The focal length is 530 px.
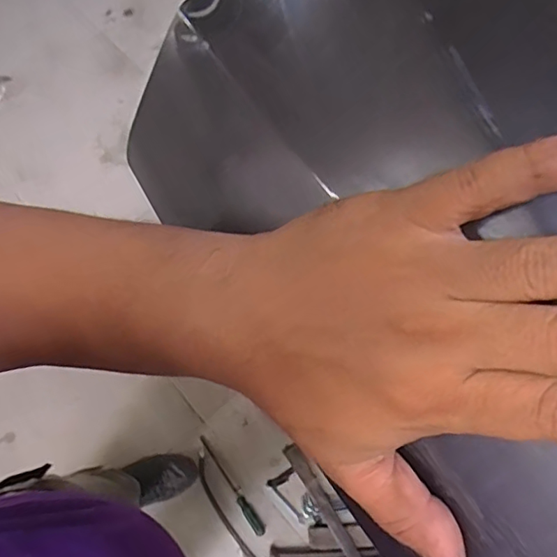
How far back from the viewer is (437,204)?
183 millimetres

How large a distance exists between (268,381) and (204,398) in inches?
46.64

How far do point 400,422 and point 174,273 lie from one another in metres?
0.103

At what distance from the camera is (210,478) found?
4.221ft

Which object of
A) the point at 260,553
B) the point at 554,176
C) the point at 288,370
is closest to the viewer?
the point at 554,176

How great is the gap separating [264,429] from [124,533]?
95.2 cm

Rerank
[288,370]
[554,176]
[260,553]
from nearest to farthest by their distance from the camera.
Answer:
1. [554,176]
2. [288,370]
3. [260,553]

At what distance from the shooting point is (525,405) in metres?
0.163

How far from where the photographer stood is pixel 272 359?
0.647 feet

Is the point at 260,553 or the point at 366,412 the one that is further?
the point at 260,553

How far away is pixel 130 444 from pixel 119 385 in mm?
147

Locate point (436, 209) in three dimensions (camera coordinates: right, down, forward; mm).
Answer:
(55, -24, 183)

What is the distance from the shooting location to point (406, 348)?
17.7cm

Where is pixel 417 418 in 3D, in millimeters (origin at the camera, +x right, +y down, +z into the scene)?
(47, 47, 179)

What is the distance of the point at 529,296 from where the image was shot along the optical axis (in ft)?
0.547

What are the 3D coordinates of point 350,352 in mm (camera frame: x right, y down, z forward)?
(25, 26, 184)

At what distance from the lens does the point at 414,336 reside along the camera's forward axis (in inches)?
6.93

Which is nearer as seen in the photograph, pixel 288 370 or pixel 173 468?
pixel 288 370

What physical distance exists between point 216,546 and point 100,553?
94.5cm

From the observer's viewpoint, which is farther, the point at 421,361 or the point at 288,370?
the point at 288,370

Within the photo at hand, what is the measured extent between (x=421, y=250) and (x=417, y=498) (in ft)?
0.317

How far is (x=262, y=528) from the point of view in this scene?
1250mm

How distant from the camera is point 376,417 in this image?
0.609 feet
